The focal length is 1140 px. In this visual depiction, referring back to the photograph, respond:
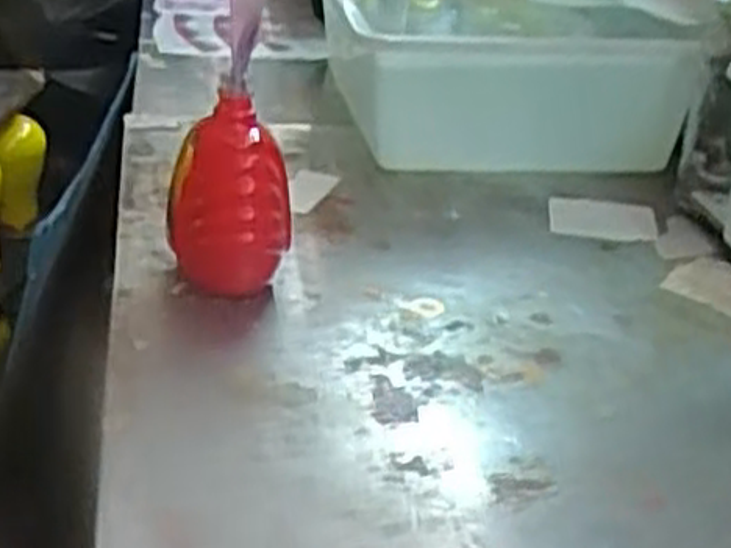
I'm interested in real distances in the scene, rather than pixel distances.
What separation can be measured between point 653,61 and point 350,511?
1.961 feet

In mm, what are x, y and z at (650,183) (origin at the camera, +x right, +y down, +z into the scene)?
(280, -89, 1133)

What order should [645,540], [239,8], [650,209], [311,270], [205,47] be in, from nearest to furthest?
1. [645,540]
2. [239,8]
3. [311,270]
4. [650,209]
5. [205,47]

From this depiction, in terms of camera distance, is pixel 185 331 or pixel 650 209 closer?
pixel 185 331

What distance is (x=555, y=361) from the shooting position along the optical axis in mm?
832

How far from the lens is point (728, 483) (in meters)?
0.709

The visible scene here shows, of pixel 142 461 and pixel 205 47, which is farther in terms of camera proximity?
pixel 205 47

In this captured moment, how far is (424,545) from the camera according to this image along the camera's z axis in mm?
637

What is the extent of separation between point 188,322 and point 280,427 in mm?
162

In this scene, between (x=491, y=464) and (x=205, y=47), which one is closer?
(x=491, y=464)

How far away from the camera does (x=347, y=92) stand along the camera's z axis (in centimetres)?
132.9

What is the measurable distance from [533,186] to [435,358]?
1.149ft

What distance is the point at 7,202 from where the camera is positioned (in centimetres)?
151.3

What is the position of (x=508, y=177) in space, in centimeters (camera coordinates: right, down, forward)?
(13.9, -9.5, 112.3)

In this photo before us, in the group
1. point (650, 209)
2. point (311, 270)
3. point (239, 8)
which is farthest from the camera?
point (650, 209)

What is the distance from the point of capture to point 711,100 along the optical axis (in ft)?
3.413

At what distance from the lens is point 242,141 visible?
0.823 meters

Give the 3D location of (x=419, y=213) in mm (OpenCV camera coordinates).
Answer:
(49, -55, 1040)

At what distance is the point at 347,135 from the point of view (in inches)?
48.39

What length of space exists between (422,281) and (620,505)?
0.947 feet

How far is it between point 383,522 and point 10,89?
0.957 meters

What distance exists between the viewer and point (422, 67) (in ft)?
3.428

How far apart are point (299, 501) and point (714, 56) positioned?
2.022 ft
